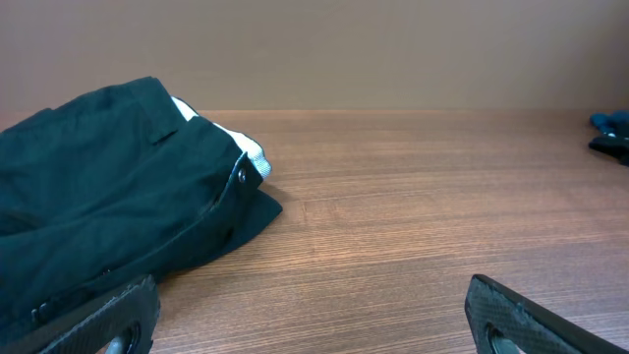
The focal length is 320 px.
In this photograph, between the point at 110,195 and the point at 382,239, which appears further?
the point at 382,239

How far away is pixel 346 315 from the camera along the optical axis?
0.886 ft

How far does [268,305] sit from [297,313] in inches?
1.00

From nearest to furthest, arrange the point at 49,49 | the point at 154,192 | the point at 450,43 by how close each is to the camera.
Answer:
the point at 154,192, the point at 49,49, the point at 450,43

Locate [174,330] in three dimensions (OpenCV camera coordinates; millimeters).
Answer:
(-110, 119, 247)

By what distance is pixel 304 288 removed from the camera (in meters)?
0.288

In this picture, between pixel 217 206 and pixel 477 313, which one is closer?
pixel 477 313

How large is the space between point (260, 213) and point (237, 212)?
0.035m

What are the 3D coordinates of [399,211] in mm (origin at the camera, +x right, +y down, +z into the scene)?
(103, 41, 387)

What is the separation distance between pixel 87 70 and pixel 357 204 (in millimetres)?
482

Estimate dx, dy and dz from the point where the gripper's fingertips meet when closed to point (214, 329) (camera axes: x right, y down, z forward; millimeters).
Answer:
(-78, 86, 155)

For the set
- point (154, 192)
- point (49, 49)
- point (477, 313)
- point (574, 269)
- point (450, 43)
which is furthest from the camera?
point (450, 43)

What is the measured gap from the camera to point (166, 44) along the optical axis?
51.1 cm

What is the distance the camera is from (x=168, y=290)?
27.6cm

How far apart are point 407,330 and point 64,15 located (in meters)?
0.610

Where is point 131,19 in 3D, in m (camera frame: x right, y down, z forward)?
(-0.280, -0.242, 0.481)

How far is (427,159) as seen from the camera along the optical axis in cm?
49.6

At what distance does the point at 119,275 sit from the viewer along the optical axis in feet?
0.710

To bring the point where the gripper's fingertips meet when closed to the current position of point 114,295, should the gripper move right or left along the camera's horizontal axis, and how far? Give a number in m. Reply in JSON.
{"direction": "left", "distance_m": 0.048}

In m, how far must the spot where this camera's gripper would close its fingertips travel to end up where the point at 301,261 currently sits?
0.225

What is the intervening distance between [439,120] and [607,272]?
365 millimetres

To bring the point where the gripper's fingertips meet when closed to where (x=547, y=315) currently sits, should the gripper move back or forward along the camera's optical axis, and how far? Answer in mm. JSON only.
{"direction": "back", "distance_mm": 27}

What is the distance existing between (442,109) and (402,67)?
0.138 meters

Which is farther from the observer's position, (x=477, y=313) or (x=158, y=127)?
(x=158, y=127)

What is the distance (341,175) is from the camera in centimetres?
44.3

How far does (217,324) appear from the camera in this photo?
255mm

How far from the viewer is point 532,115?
681 millimetres
